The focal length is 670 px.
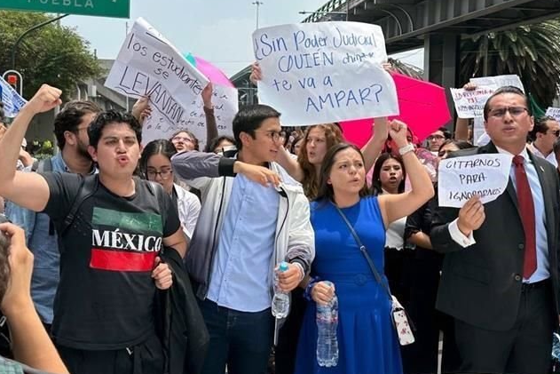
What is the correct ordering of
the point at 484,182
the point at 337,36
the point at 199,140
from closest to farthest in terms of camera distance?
the point at 484,182 < the point at 337,36 < the point at 199,140

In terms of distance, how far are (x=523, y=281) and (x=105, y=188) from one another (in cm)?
229

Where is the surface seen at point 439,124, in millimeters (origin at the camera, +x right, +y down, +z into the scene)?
(1515, -590, 6395)

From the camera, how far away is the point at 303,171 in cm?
442

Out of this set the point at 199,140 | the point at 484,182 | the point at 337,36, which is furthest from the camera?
the point at 199,140

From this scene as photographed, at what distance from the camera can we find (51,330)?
3031mm

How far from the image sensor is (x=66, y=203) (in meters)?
3.02

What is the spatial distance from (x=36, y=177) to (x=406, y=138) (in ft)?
7.13

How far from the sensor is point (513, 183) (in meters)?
3.78

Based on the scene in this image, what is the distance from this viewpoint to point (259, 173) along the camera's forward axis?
11.7 ft

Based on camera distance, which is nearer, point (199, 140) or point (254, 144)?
point (254, 144)

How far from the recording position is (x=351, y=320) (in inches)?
144

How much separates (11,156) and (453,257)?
244 cm

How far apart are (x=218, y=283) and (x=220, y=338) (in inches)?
11.4

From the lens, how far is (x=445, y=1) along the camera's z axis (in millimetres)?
25129

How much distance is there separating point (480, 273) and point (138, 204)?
1893mm

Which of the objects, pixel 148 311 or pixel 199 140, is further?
pixel 199 140

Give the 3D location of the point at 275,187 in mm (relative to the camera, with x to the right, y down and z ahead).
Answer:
(-25, 5, 3662)

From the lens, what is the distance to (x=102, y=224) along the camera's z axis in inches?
119

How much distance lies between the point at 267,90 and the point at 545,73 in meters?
38.1

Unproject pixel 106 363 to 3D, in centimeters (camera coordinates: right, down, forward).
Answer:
(-78, 80, 302)

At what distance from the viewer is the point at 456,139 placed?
7.33m

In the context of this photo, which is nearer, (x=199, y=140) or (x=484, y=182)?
(x=484, y=182)
